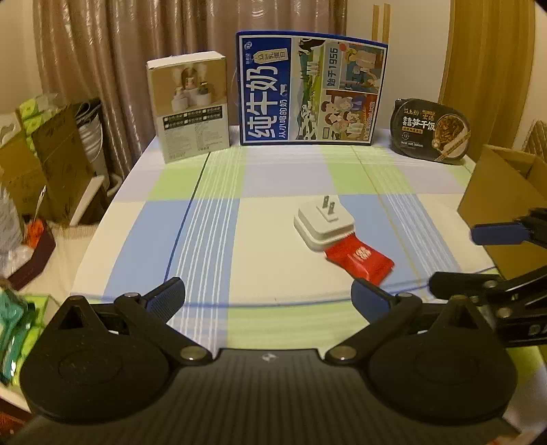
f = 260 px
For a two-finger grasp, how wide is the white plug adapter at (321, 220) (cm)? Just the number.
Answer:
6.3
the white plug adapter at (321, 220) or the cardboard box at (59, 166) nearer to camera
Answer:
white plug adapter
